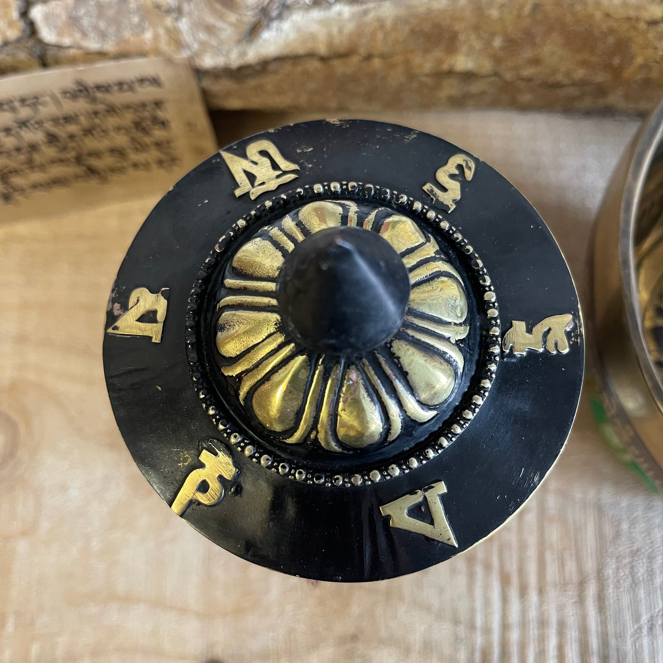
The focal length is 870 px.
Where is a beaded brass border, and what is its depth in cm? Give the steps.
Location: (460, 410)
Endpoints: (327, 184), (367, 484)
Span in the image = √((367 - 327)² + (484 - 184)²) = 303 px
Real span ≈ 5.0 cm
Distance = focal length × real span / span in the image = 870 × 5.0 / 303 = 14.4 cm
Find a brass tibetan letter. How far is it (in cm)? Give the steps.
Location: (259, 169)
Endpoints: (230, 170), (298, 168)
Span in the image = √((298 - 230)² + (170 - 168)²) = 68 px
Real span ≈ 1.2 cm
Distance = focal length × real span / span in the image = 870 × 1.2 / 68 = 15.4 cm
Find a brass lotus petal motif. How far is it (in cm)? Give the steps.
Location: (341, 381)
Endpoints: (216, 337), (461, 339)
Span in the image = √((461 - 216)² + (339 - 337)²) = 245 px
Real span ≈ 3.8 cm
Distance = focal length × real span / span in the image = 870 × 3.8 / 245 = 13.5 cm
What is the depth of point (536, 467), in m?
0.14
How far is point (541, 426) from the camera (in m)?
0.14
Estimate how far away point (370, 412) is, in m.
0.13
